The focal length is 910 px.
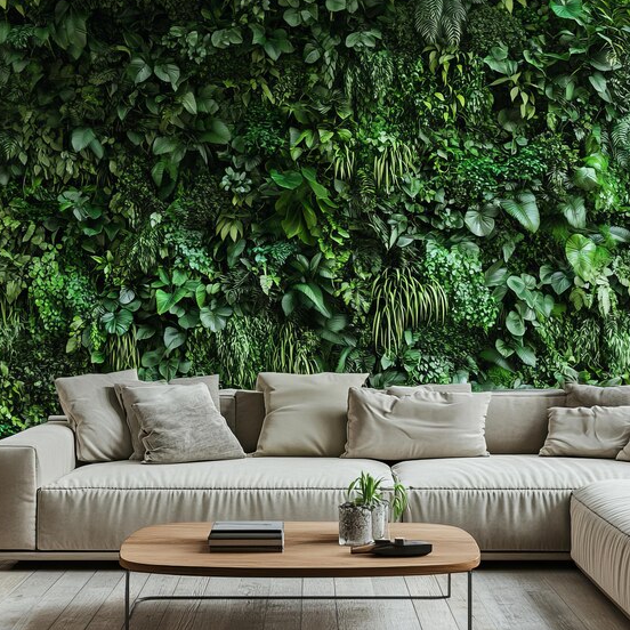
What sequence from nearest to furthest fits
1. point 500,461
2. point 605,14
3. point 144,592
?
point 144,592
point 500,461
point 605,14

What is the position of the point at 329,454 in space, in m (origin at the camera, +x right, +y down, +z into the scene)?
(0.07, 0.65, 4.21)

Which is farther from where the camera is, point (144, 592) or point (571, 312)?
point (571, 312)

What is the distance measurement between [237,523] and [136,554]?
0.34 metres

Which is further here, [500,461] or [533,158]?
[533,158]

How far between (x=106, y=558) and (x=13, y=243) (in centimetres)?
235

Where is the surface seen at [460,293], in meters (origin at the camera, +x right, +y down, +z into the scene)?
(0.82, -0.12, 5.09)

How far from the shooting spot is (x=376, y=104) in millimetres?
5168

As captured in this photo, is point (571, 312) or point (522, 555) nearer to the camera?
point (522, 555)

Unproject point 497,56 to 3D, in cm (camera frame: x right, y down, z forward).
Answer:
(103, -147, 513)

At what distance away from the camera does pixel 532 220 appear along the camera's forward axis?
5062 millimetres

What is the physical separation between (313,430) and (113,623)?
1503mm

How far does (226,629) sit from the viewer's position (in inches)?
113

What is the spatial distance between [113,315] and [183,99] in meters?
1.28

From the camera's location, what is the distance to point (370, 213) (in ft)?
16.9

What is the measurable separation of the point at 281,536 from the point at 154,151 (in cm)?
298

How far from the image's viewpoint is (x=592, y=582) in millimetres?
3350

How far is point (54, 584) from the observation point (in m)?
3.41

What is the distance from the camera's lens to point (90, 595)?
10.7ft

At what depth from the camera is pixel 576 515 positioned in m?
3.43

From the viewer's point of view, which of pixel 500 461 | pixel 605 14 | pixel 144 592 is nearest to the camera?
pixel 144 592

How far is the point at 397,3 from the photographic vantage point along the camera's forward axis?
205 inches

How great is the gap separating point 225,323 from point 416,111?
163 centimetres
